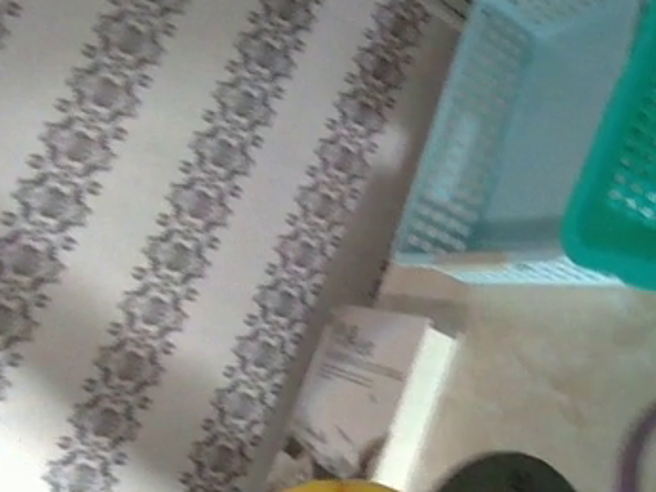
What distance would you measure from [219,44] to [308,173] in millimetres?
170

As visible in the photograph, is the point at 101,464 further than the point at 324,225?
No

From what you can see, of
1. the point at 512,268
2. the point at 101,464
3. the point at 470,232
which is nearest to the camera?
the point at 512,268

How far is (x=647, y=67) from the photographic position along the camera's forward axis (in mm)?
464

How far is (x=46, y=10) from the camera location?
70.3 cm

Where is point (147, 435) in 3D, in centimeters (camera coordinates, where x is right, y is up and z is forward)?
(-18.4, -19.4, 76.7)

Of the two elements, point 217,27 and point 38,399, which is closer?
point 38,399

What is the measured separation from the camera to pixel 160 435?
30.44 inches

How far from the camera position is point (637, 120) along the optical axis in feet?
1.52

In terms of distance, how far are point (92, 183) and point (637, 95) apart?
1.648 ft

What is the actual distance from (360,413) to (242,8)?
0.44 meters

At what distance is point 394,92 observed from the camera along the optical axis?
0.89m

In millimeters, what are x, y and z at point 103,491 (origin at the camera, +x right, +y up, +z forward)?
(-224, -245, 748)

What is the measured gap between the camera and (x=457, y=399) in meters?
0.64

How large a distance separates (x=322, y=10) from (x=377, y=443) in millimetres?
482

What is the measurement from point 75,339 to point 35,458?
0.389 ft

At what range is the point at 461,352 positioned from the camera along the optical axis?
65.8cm

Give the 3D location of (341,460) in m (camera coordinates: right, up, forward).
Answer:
(0.012, -0.192, 0.671)

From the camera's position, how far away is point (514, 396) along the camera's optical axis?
585 mm

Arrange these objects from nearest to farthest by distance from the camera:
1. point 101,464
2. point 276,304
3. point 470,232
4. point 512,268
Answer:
1. point 512,268
2. point 470,232
3. point 101,464
4. point 276,304

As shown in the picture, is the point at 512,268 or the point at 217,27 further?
the point at 217,27

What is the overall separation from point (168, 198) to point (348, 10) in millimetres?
304

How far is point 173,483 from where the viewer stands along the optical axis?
78.2cm
